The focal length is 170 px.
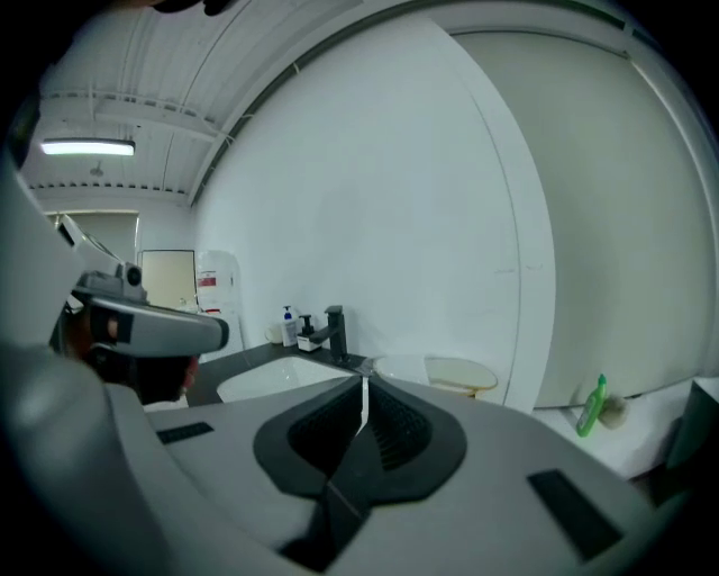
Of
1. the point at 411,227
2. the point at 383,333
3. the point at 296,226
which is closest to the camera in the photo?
the point at 411,227

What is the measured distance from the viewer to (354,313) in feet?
1.86

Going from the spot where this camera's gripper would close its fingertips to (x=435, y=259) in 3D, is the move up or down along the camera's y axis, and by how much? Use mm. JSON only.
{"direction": "up", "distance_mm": 128}

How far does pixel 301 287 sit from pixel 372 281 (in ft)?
1.10

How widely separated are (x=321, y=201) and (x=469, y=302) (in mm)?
617

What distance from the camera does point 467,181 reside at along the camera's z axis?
36.5 centimetres

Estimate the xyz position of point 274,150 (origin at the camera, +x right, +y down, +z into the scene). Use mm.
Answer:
(-541, -861, 822)

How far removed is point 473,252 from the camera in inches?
14.84

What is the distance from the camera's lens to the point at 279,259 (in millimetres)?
779

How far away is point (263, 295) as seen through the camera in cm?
87.6

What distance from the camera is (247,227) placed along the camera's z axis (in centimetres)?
97.4

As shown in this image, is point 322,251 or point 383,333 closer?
point 383,333

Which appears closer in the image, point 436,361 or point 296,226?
point 436,361

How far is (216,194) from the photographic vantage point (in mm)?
1514

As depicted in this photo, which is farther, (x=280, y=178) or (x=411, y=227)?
(x=280, y=178)

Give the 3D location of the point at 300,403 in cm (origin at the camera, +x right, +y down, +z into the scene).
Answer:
(-2.8, 5.3, 6.6)

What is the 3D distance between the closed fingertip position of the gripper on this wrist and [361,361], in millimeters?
450

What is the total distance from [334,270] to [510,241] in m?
0.54

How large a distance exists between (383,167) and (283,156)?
675mm

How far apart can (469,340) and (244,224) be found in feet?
4.55

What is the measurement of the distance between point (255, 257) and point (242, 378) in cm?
70.8

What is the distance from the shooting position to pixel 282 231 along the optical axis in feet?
2.49

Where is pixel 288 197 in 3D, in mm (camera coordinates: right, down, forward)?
(-356, -440, 734)

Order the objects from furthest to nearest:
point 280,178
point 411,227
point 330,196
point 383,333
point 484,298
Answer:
point 280,178
point 330,196
point 383,333
point 411,227
point 484,298

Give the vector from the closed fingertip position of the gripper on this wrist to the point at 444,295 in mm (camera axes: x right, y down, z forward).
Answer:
(227, -32, 314)

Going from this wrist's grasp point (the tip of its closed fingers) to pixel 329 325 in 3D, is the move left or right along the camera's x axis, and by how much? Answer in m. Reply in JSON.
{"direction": "left", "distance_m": 0.092}

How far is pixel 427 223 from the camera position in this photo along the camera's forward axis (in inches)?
16.99
